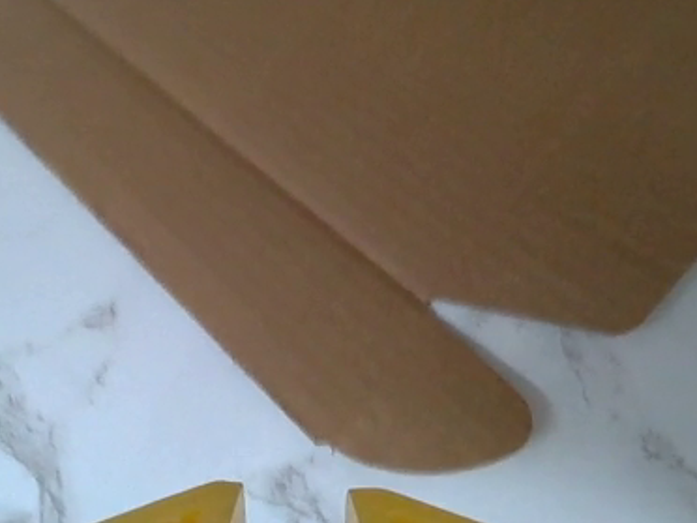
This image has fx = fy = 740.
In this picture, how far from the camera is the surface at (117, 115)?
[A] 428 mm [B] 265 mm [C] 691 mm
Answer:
B
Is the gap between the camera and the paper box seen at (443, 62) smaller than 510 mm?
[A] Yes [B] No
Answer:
A
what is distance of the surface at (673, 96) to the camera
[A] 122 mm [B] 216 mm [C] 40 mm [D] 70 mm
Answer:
B
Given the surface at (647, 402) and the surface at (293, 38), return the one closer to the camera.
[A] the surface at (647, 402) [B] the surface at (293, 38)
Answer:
A
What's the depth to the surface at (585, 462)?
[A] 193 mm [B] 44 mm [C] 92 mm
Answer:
A
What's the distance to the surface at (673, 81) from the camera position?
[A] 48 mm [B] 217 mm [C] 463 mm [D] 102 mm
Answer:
B
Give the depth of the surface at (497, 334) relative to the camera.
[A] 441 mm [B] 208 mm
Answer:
B
